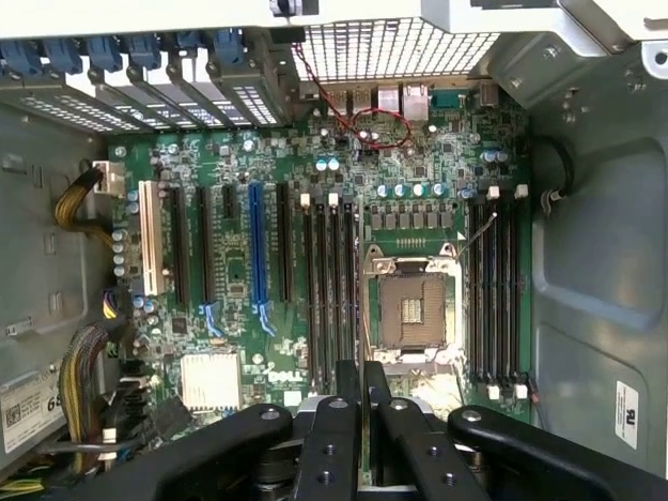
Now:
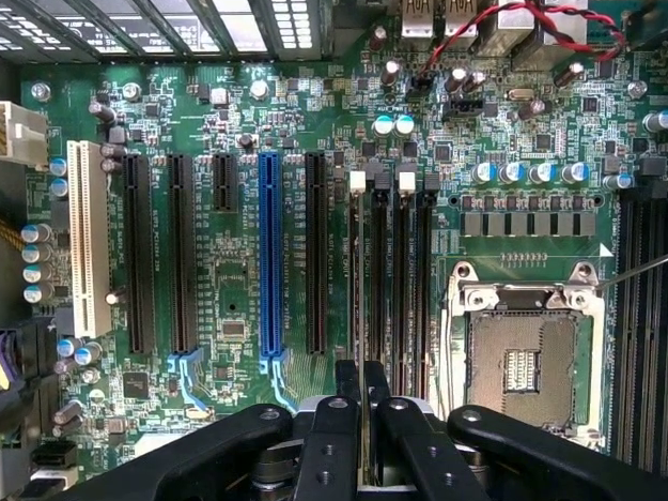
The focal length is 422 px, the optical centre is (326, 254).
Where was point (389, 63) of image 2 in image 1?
[322, 130]
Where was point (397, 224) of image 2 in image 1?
[332, 223]
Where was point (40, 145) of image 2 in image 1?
[121, 183]
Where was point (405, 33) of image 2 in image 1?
[330, 113]
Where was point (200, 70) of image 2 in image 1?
[213, 135]
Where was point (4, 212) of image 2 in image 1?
[102, 223]
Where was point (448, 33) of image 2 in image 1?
[354, 112]
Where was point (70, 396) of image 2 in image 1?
[140, 333]
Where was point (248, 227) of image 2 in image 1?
[244, 228]
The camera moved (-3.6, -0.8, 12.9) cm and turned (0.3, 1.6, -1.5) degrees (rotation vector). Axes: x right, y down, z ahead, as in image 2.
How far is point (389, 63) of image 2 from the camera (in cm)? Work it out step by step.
Same point in image 1: (322, 130)
Lens distortion: small
Without the rotation = (322, 130) rotated by (-0.3, -1.6, 1.5) degrees = (313, 132)
Disparity in x = 313 - 389 = -76 px
Pixels from centre = 313 - 326 = -13 px
Depth = (focal length * move right - pixels from centre * move ahead) / disparity = (422 * (-3.6) - (-13) * 12.9) / (-76) = (-1519.2 - (-167.7)) / (-76) = -1351.5 / (-76) = 17.8 cm
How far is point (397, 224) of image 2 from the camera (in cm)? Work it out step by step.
Same point in image 1: (332, 223)
Lens distortion: small
Without the rotation = (332, 223) rotated by (-0.3, -1.6, 1.5) degrees = (321, 225)
Disparity in x = 321 - 397 = -76 px
Pixels from centre = 321 - 326 = -5 px
Depth = (focal length * move right - pixels from centre * move ahead) / disparity = (422 * (-3.6) - (-5) * 12.9) / (-76) = (-1519.2 - (-64.5)) / (-76) = -1454.7 / (-76) = 19.1 cm
